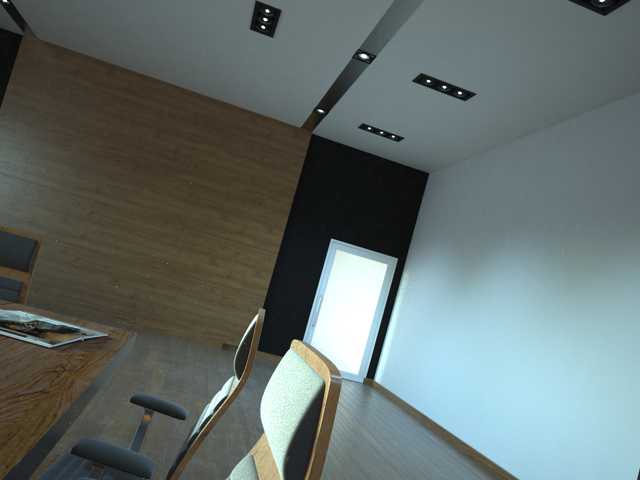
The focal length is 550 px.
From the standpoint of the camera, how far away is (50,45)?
8087mm

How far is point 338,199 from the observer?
358 inches

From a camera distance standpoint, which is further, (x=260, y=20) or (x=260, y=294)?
(x=260, y=294)

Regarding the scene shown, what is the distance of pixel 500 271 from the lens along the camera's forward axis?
632 cm

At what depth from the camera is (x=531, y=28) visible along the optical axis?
14.4 ft

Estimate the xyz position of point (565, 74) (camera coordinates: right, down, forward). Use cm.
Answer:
(220, -171, 497)

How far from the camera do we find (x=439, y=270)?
793 cm

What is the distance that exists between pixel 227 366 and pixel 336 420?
78.6 inches

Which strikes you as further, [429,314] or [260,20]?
[429,314]

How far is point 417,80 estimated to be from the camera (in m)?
5.91

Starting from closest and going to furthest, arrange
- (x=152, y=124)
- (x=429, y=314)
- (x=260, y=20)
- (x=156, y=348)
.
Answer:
(x=260, y=20)
(x=156, y=348)
(x=429, y=314)
(x=152, y=124)

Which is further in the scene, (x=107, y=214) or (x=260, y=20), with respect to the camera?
(x=107, y=214)

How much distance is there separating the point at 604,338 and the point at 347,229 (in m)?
5.15

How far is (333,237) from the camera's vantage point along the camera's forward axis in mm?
9088

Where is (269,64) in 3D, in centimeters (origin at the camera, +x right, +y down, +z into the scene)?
(-60, -240, 661)

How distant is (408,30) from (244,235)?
4.52 meters

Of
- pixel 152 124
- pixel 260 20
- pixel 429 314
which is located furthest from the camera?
pixel 152 124

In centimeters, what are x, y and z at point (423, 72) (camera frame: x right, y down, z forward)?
(106, -199, 570)

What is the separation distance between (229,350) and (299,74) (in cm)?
431

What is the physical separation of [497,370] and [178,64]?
5636mm

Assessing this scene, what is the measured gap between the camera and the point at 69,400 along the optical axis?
1401 mm

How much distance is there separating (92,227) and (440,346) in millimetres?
5305

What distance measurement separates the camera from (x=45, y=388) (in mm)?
1444
